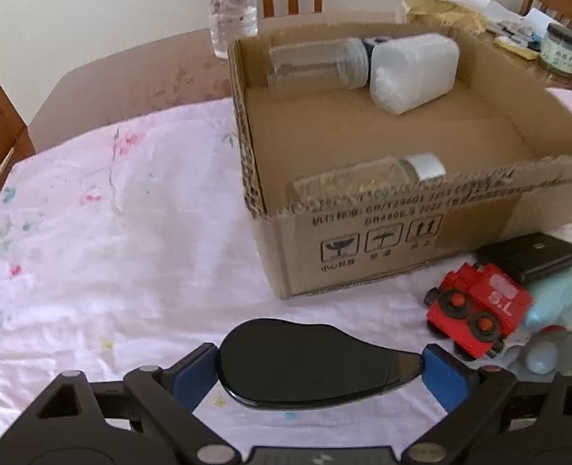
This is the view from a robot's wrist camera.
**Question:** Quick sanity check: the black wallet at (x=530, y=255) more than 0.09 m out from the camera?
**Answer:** Yes.

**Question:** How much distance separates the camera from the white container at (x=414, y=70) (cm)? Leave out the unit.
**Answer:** 26.8

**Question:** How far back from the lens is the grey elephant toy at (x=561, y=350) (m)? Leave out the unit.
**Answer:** 0.124

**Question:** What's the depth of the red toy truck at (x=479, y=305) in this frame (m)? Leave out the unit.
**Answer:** 0.172

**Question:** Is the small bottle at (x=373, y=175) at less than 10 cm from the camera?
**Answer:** No.

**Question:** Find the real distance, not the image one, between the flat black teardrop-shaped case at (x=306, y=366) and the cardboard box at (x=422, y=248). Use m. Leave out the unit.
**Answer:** 0.109

